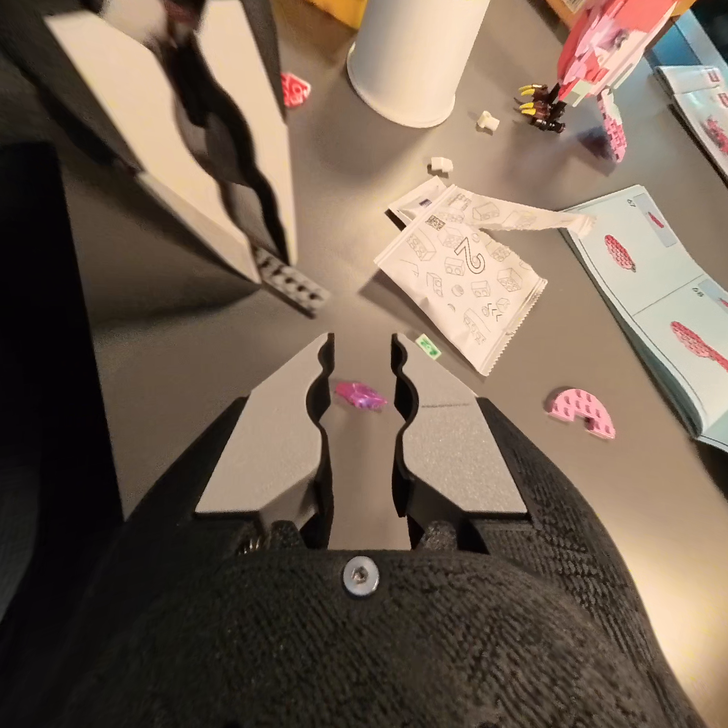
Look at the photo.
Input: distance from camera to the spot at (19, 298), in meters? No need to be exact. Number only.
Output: 0.21
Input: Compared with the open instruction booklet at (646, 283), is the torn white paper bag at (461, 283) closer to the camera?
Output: Yes
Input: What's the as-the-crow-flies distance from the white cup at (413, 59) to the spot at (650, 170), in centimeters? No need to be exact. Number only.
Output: 27
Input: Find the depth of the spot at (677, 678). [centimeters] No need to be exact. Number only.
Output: 17
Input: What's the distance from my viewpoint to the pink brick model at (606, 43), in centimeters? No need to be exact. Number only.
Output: 22
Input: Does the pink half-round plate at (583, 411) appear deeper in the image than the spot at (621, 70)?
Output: No
